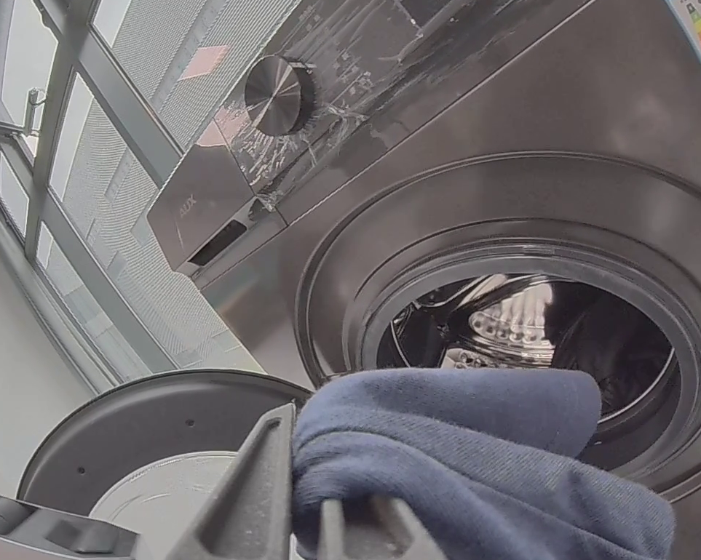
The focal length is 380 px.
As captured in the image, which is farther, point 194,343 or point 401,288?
point 194,343

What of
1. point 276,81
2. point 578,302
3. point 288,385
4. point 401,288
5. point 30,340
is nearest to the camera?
point 276,81

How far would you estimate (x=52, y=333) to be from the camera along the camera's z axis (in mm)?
2922

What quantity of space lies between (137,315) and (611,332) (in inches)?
105.33

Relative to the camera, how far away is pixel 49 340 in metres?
2.930

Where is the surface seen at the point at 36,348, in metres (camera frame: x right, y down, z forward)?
(-2.880, 0.763, 2.826)

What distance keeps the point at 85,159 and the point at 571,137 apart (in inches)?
90.71

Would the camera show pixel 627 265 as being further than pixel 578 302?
No

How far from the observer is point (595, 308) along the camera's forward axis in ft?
1.568

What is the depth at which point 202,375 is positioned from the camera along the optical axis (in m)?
0.384

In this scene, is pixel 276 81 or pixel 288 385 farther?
pixel 288 385

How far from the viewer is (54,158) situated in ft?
6.174

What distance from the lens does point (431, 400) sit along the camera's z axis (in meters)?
0.091

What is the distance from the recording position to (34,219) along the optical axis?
2399mm

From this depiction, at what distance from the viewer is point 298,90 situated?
9.19 inches

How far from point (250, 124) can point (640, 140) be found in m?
0.271

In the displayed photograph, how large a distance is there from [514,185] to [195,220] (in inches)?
11.93

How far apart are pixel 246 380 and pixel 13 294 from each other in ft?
12.860

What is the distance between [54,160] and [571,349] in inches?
107.39

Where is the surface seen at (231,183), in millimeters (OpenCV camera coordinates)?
(-105, -85, 319)

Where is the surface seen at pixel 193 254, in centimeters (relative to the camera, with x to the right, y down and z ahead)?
(-17.7, -2.5, 40.4)

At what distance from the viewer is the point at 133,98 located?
1277 mm

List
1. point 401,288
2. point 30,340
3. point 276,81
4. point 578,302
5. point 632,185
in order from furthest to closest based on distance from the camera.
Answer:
point 30,340 > point 578,302 > point 401,288 > point 276,81 > point 632,185
